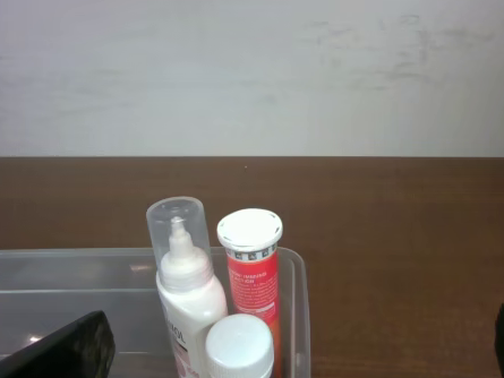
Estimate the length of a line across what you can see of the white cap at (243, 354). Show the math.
Real size ≈ 2.9 cm
Opposite edges: (207, 354), (273, 354)
Apparent size = 273 − 207 = 66 px
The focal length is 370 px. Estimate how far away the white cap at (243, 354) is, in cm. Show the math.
Distance = focal length × real size / apparent size = 370 × 2.9 / 66 = 16.3 cm
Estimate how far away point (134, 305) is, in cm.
26.8
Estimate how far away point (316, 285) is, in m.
0.36
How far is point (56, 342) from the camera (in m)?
0.07
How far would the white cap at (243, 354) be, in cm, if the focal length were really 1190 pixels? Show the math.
Distance = focal length × real size / apparent size = 1190 × 2.9 / 66 = 52.3 cm
